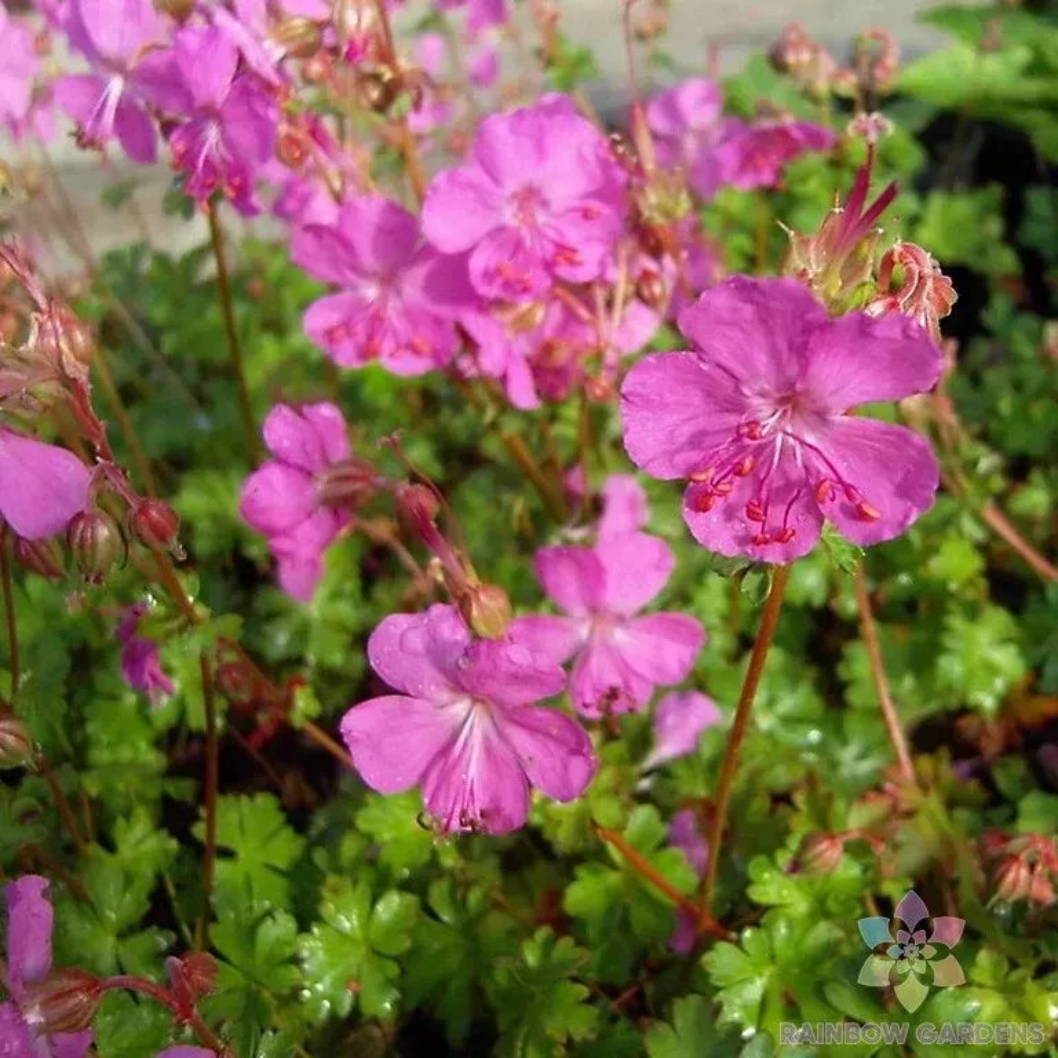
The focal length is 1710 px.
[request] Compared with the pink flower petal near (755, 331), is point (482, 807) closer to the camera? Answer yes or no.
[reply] no
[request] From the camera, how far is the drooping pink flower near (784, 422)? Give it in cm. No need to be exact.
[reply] ~15 cm
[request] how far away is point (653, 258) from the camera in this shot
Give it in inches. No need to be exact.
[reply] ~8 in
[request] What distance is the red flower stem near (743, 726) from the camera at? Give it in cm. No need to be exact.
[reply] ~16 cm
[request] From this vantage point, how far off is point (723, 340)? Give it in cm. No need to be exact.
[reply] ~14 cm
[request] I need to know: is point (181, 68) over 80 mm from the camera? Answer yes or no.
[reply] yes
